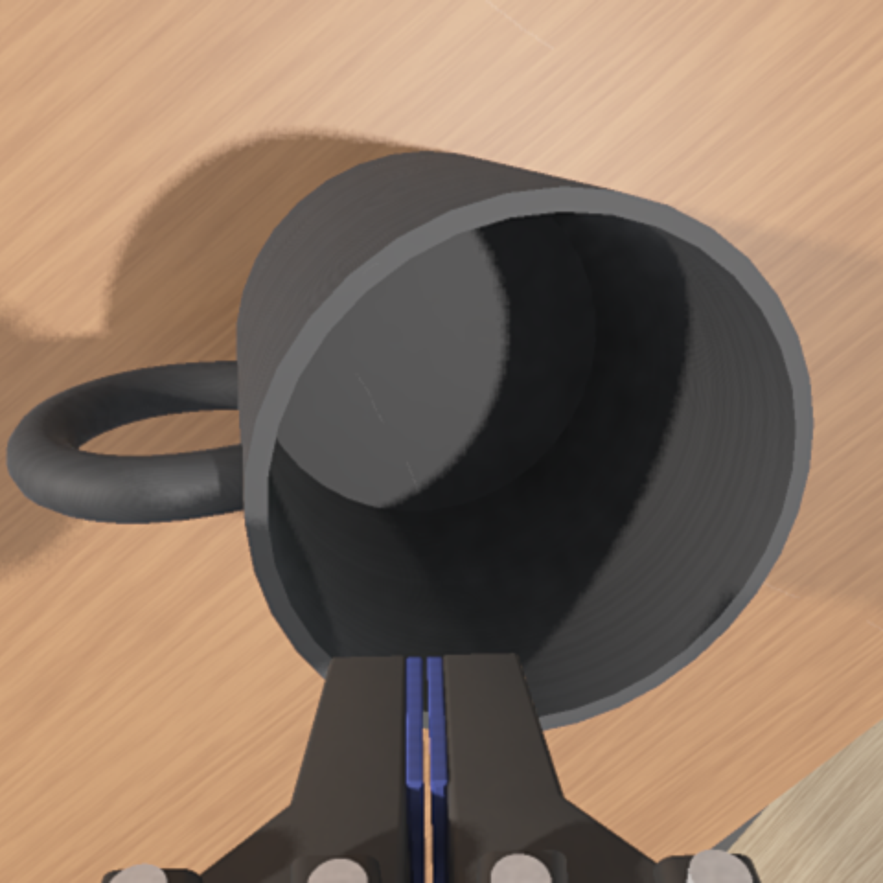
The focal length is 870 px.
(1) Question for the scene: gripper goes 60mm ahead in its facing direction — is pixel (205, 826) still beyond it?
A. Yes
B. No
Solution: A.
(2) how much distance between gripper fingers and pixel (162, 276)
A. 60mm
B. 120mm
Solution: B.
(3) If you want to line up with the mug at (477, 429), is it a left or a right move?
A. right
B. left
Solution: A.
(4) What is the fingertip distance to pixel (389, 41)?
A. 52mm
B. 84mm
C. 136mm
D. 220mm
Solution: C.
